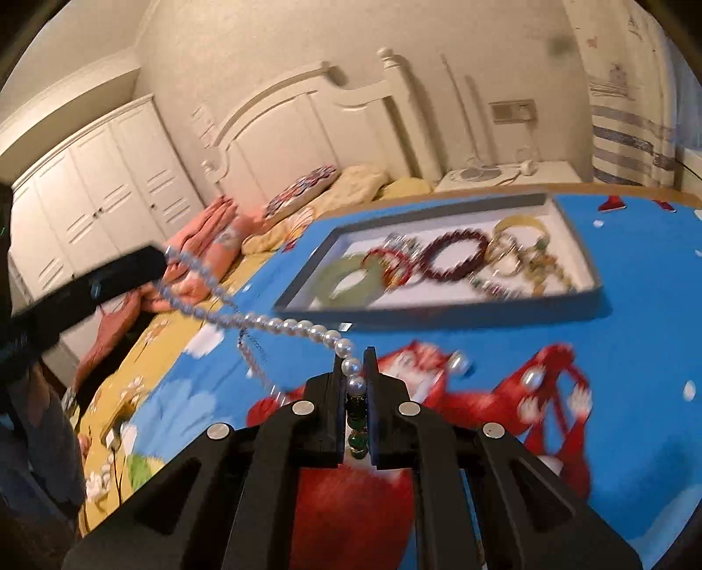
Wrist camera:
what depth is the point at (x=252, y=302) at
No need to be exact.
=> 37 cm
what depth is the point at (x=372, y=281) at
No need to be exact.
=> 27 cm
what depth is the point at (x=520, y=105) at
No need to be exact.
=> 65 cm
